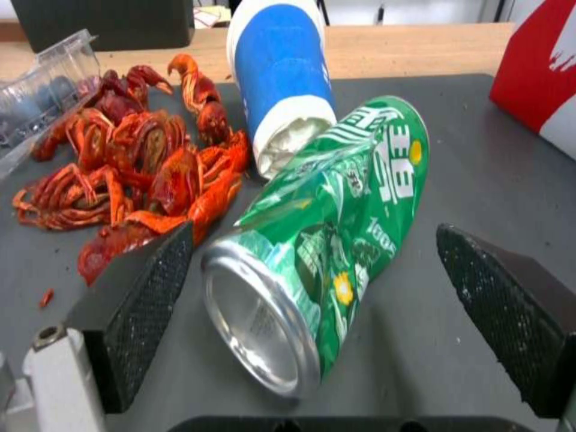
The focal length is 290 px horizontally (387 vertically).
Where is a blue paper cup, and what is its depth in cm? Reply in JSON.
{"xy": [282, 84], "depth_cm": 20.6}
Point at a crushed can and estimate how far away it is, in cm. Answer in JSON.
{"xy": [327, 240], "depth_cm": 11.1}
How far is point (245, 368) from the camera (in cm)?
13.3
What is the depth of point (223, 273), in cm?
10.7
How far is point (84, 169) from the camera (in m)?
0.193
